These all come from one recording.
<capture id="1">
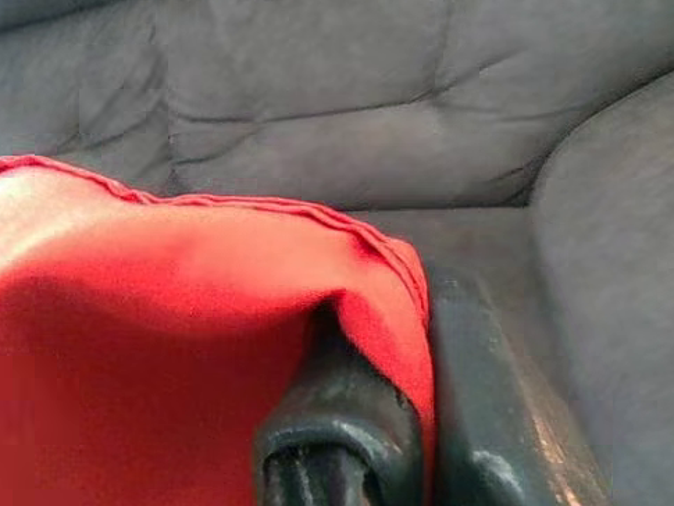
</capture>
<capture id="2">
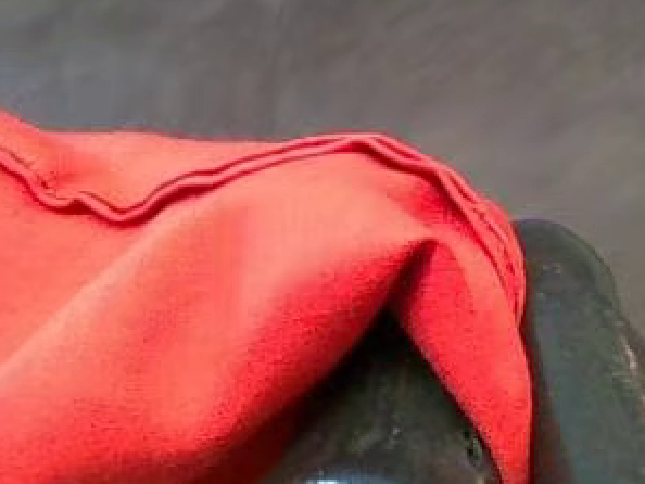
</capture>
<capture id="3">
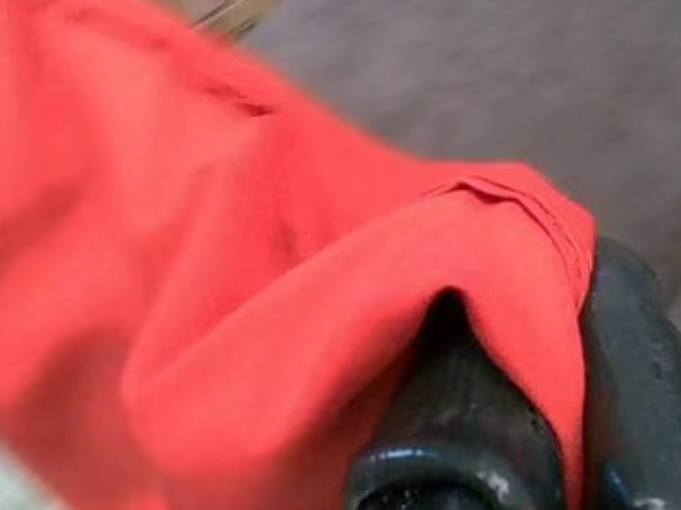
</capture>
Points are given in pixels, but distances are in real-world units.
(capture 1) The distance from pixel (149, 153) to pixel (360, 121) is 32 cm.
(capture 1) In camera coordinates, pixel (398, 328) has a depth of 6 cm.
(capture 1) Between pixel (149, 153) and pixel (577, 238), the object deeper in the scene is pixel (149, 153).
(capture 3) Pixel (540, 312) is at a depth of 6 cm.
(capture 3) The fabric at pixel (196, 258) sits 10 cm from the camera.
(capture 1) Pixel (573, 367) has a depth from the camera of 42 cm.
